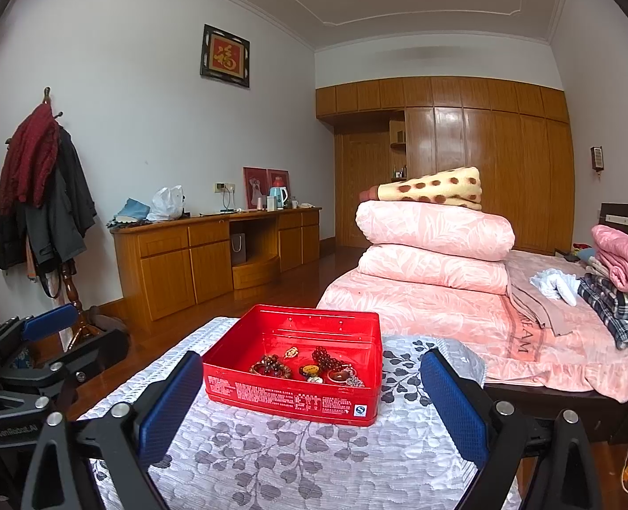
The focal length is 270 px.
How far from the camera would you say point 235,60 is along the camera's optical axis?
2313mm

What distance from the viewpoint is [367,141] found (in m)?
4.01

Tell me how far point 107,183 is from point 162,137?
60.9cm

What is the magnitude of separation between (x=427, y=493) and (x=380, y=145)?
4.31 m

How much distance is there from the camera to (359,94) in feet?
11.17

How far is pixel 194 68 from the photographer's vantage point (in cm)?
193.6

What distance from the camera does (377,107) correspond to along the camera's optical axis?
331.6 centimetres

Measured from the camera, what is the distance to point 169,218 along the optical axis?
5.416ft

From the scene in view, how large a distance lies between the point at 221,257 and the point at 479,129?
3.28 m

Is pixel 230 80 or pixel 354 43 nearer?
pixel 230 80

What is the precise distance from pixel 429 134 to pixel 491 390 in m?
3.25

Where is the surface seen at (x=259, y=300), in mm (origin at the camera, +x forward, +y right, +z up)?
(2003, -412, -337)

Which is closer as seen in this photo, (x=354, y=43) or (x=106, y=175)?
(x=106, y=175)

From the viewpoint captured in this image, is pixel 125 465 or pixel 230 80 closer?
pixel 125 465

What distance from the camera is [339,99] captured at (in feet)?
11.71

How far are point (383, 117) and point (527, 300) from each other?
3554 millimetres

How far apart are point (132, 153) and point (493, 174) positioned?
3738 mm

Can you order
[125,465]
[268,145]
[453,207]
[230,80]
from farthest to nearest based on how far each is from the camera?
1. [268,145]
2. [230,80]
3. [453,207]
4. [125,465]

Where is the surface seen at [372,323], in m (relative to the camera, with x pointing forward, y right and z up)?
(0.499, 0.111, -0.130)

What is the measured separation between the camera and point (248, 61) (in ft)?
8.10

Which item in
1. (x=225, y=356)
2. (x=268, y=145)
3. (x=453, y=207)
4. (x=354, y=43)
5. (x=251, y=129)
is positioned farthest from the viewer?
(x=354, y=43)

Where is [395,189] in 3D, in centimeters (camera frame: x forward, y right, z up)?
(108.6, 34.1, 28.0)

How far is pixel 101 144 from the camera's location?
1.38 m
